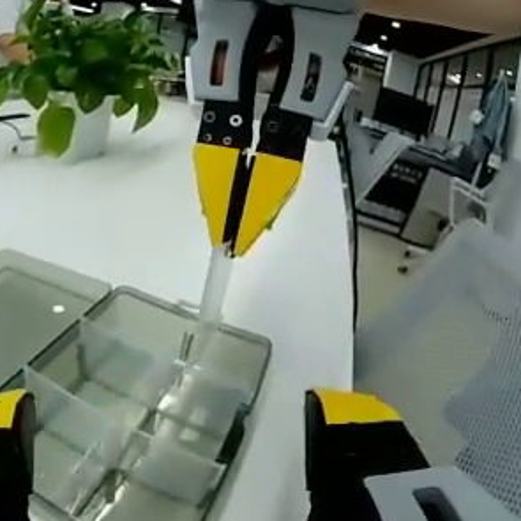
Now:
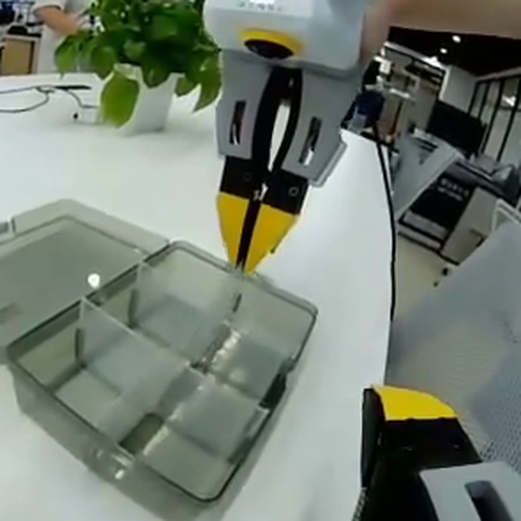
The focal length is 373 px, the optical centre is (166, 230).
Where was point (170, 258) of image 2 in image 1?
[113, 305]
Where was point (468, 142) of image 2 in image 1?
[417, 125]
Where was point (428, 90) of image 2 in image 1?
[371, 78]
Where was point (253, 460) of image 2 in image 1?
[220, 506]
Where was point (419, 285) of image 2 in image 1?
[381, 277]
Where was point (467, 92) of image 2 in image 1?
[411, 76]
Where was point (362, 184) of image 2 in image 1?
[312, 185]
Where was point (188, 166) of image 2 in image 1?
[130, 190]
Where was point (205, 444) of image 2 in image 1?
[171, 492]
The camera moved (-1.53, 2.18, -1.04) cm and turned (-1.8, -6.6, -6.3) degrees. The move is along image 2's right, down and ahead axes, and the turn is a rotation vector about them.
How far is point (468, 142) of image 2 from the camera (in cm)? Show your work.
Match in image 1: (417, 125)
Lens distortion: too large to triangulate
Estimated depth ~ 265.2 cm
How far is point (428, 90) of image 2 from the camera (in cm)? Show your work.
Match in image 1: (371, 78)
Lens distortion: too large to triangulate
Estimated depth ~ 437.1 cm
